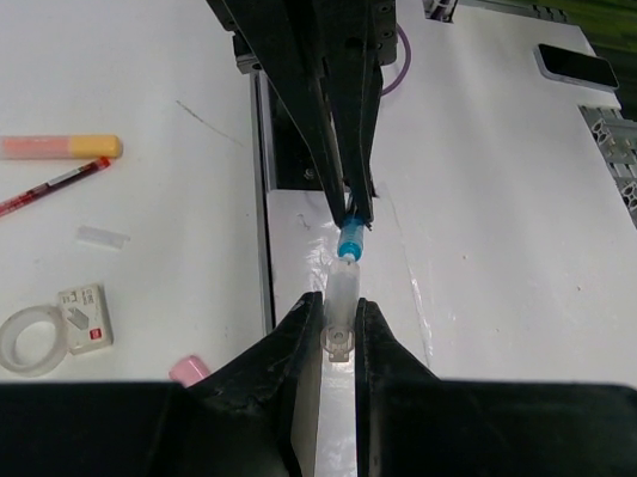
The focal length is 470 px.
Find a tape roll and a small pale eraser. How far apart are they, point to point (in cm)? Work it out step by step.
Tape roll: pixel (32, 315), depth: about 37.5 cm
Small pale eraser: pixel (80, 305), depth: about 39.1 cm
Gap across the image: about 3.0 cm
Depth gap = 39.1 - 37.5 = 1.6 cm
Straight-line distance = sqrt(gap across the image^2 + depth gap^2) = sqrt(3.0^2 + 1.6^2) = 3.4 cm
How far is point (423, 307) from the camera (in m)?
0.500
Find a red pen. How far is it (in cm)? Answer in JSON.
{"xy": [75, 175], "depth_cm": 45.4}
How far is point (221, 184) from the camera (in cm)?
50.3
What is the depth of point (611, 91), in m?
0.789
